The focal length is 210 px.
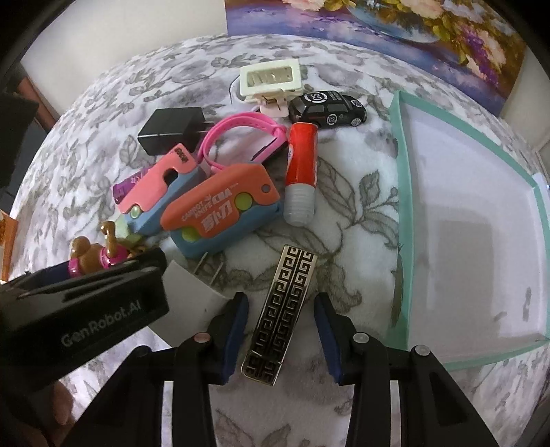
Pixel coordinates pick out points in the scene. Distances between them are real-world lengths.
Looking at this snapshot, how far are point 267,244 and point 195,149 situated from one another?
0.109 metres

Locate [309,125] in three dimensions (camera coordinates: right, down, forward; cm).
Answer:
(2.2, -8.3, 13.4)

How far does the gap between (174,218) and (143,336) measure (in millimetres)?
90

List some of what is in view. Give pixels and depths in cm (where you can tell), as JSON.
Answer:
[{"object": "black toy car", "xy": [327, 108], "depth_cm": 14.4}, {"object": "flower painting", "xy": [412, 31]}, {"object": "cream clip", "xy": [271, 77], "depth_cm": 13.6}, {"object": "pink watch", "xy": [240, 130], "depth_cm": 16.7}, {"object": "pink carrot knife", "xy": [161, 185], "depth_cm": 12.7}, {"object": "black charger", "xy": [171, 130], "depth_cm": 14.0}]

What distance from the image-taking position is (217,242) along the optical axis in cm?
12.3

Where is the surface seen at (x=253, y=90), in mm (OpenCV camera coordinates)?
(-20, -122, 137)

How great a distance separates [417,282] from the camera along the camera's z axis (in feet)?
0.398

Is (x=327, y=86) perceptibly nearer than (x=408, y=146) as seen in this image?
No

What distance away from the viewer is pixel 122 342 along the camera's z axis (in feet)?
0.384

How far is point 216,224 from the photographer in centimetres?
11.9

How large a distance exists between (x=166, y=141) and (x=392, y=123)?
8.03 inches

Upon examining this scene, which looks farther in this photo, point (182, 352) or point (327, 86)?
point (327, 86)

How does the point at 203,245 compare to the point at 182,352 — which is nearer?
the point at 182,352

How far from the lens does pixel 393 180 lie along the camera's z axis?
14.8 centimetres

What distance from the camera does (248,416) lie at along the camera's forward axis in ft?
0.337

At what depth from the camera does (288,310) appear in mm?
109

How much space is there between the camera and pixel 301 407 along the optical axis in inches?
4.10

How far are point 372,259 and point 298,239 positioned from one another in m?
0.052
